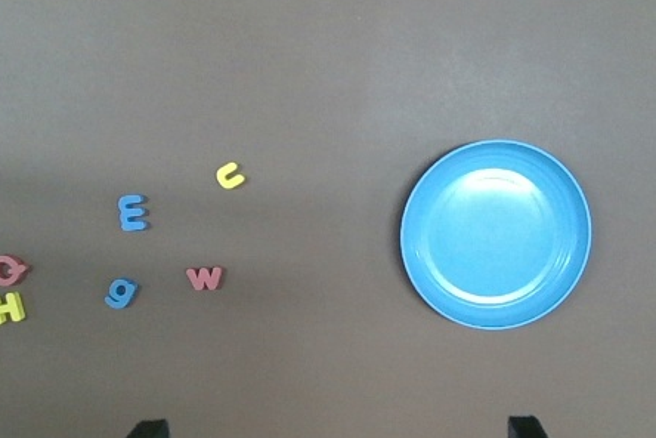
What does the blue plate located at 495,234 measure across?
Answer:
19.8 cm
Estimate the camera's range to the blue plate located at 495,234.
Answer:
60.4 cm
